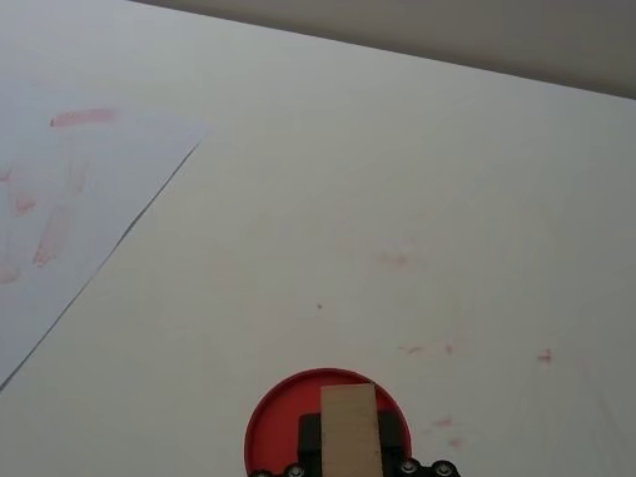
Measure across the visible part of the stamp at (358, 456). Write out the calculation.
Real size ≈ 1.7 cm
Edge pixels: (322, 458), (380, 455)
Apparent size = √((380 − 322)² + (458 − 455)²) = 58 px
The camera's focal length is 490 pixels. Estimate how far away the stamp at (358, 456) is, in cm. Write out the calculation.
Depth = focal length × real size / apparent size = 490 × 1.7 / 58 = 14.4 cm
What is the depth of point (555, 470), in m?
0.200
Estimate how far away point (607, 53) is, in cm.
31.4
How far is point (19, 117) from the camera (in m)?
0.318
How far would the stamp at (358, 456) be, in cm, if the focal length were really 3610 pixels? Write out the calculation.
Depth = focal length × real size / apparent size = 3610 × 1.7 / 58 = 105.8 cm
